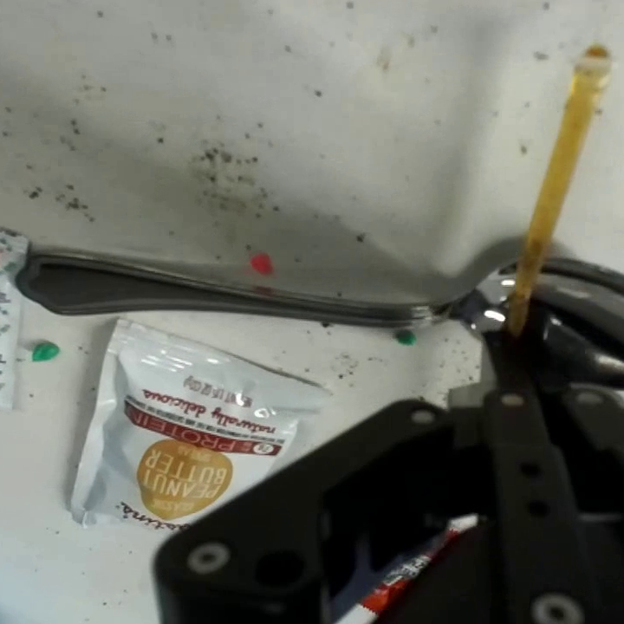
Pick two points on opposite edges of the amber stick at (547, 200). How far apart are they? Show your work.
Actual size ≈ 7.0 cm
Edges: (505, 326), (601, 45)
Size in pixels = √((601 - 505)² + (326 - 45)²) = 297 px
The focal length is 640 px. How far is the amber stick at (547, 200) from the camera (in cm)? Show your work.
Depth = focal length × actual size / size in pixels = 640 × 7.0 / 297 = 15.1 cm
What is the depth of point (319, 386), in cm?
20.7
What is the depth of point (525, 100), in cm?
14.9
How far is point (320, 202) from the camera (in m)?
0.167
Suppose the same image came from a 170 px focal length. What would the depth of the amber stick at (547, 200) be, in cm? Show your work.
Depth = focal length × actual size / size in pixels = 170 × 7.0 / 297 = 4.0 cm
